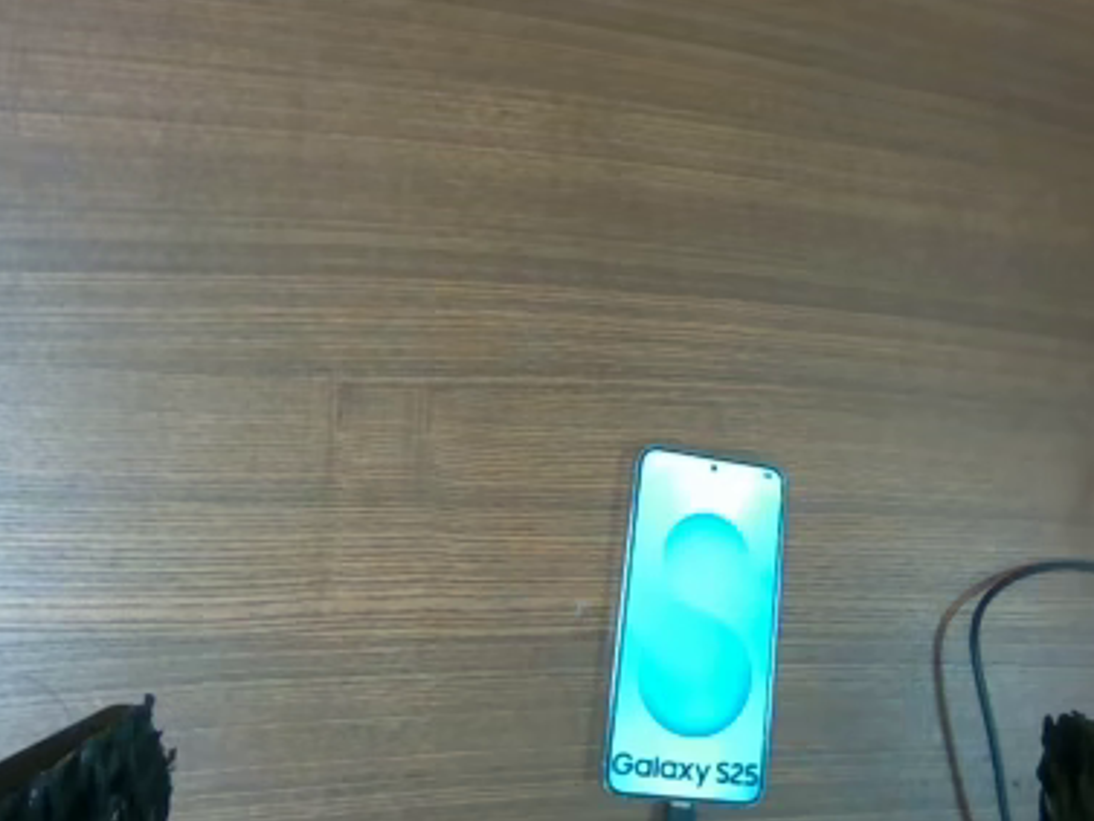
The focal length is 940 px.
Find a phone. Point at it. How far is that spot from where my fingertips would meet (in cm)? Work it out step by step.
Where the fingertips would meet: pixel (613, 762), depth ≈ 9.5 cm
Phone: pixel (700, 581), depth ≈ 40.7 cm
Ahead = object depth − fingertip depth = 40.7 − 9.5 = 31.2 cm
Right of the fingertips ≈ 3.5 cm
Down from the fingertips ≈ 3.2 cm
Total distance = √(ahead² + right² + down²) = √(31.2² + 3.5² + 3.2²) = 31.6 cm
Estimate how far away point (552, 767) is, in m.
0.381
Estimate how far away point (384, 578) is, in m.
0.378
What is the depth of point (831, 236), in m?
0.475
